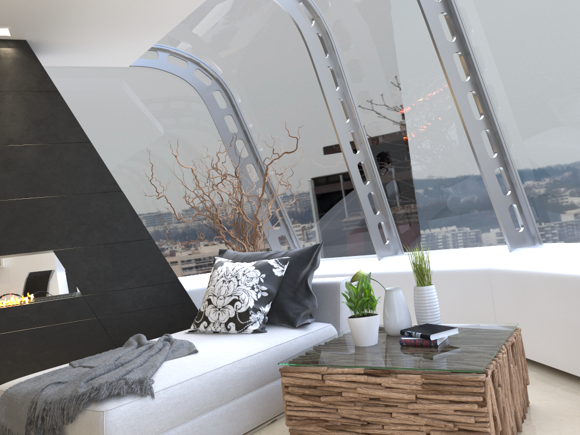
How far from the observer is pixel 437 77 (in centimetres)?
391

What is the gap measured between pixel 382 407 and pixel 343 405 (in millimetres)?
191

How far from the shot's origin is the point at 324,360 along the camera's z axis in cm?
238

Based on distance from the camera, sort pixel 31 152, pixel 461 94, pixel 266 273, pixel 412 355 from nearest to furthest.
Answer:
pixel 412 355 < pixel 266 273 < pixel 461 94 < pixel 31 152

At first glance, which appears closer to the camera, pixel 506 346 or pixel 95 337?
pixel 506 346

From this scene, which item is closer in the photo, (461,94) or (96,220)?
(461,94)

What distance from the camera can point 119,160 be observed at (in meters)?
5.21

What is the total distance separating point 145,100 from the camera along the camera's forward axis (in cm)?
536

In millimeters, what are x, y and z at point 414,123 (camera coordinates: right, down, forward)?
(1040, -784, 4201)

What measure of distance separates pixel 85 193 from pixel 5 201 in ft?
1.93

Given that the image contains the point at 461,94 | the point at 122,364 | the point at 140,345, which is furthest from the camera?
the point at 461,94

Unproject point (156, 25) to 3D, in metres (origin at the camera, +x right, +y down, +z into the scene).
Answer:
(-1.11, -1.59, 4.16)

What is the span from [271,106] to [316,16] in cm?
116

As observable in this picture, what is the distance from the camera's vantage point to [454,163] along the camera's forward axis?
4.08 meters

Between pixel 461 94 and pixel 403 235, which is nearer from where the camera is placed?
pixel 461 94

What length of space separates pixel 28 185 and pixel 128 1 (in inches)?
64.8

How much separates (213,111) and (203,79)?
1.24 feet

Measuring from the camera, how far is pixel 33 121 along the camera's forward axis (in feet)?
13.4

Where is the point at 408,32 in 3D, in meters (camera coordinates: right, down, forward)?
(0.93, -1.46, 3.95)

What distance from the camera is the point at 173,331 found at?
4.36 m

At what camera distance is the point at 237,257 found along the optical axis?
3805 millimetres

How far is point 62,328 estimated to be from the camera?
404cm

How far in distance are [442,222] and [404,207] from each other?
0.38 m
